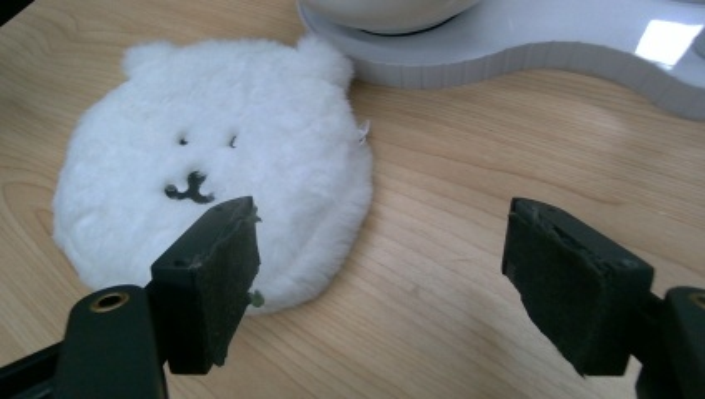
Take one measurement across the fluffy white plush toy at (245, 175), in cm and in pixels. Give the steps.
Actual size ≈ 13.8 cm
Edges: (59, 183), (370, 170)
Size in the image = √((370 - 59)² + (183 - 170)²) = 311 px
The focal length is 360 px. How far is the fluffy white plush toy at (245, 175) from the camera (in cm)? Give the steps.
Depth = focal length · actual size / size in the image = 360 · 13.8 / 311 = 16.0 cm
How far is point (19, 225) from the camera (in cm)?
19.6
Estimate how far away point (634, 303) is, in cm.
6.4
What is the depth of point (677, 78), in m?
0.146
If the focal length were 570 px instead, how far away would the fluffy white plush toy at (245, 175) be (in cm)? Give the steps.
Depth = focal length · actual size / size in the image = 570 · 13.8 / 311 = 25.3 cm
